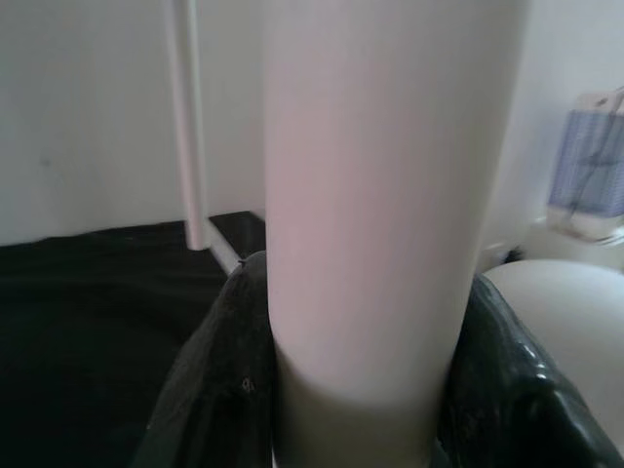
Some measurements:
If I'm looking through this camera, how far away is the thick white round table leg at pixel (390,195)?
5.3 cm
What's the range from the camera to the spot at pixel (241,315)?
6.2 cm
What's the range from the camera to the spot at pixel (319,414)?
6.3 cm
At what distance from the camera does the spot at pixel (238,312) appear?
6.3 cm
